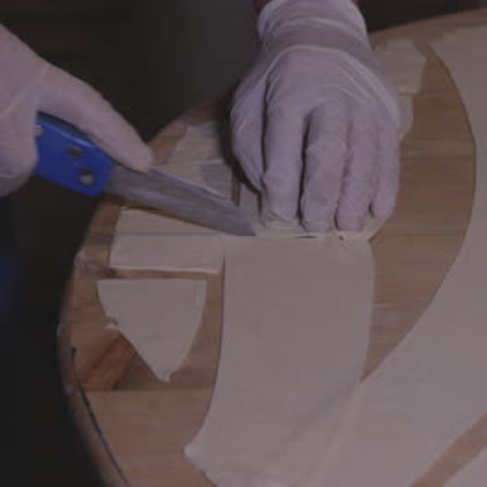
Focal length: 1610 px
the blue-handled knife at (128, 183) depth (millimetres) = 1025
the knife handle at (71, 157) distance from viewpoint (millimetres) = 995
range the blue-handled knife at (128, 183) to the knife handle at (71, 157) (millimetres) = 45
